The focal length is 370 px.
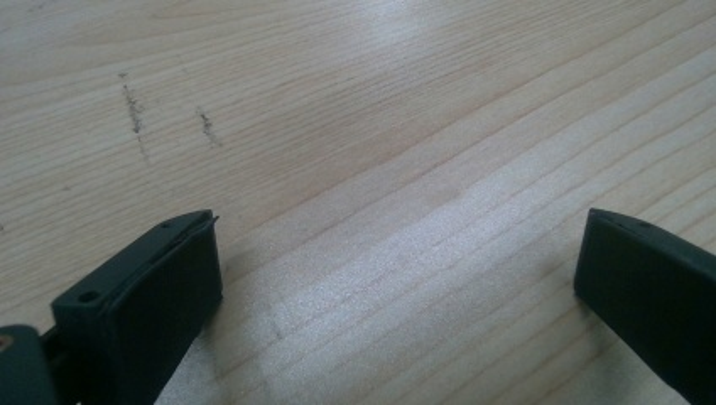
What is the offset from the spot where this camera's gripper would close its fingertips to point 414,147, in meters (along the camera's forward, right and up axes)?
(0.003, 0.008, 0.025)

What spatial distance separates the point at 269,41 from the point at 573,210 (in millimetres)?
120

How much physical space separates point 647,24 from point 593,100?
4.9 centimetres

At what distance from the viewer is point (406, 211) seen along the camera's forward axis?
0.350 ft

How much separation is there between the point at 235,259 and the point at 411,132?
66 mm

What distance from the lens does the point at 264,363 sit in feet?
0.293

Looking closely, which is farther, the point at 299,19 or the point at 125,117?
the point at 299,19

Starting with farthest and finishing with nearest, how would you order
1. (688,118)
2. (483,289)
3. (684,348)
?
(688,118) > (483,289) > (684,348)

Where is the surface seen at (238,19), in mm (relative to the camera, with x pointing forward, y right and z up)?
(143, -47, 72)

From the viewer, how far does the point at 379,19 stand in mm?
143

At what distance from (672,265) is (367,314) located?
0.209 ft

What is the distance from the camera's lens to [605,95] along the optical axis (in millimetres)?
126

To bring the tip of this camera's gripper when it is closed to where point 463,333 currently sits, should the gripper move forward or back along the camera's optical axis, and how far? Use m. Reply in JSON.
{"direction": "back", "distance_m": 0.021}

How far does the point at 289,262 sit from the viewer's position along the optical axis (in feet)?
0.329

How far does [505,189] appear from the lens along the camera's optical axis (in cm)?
11.0

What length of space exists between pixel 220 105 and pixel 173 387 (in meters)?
0.086

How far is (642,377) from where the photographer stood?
8.8cm

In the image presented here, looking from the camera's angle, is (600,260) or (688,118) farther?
(688,118)

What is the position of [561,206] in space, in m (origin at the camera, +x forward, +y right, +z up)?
(0.107, 0.060, -0.001)

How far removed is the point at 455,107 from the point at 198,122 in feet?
0.282

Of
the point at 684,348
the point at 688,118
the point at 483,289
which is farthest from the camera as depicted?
the point at 688,118

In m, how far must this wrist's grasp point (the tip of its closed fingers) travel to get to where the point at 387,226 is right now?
0.009

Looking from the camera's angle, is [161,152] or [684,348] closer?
[684,348]

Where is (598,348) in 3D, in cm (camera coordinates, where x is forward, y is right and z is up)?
(9.1, 6.0, -3.6)

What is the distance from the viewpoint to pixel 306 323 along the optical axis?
0.094 meters

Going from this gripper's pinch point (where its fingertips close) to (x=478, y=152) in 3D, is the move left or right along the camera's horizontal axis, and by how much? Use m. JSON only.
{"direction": "right", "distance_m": 0.028}

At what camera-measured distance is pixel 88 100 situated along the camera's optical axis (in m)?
0.126
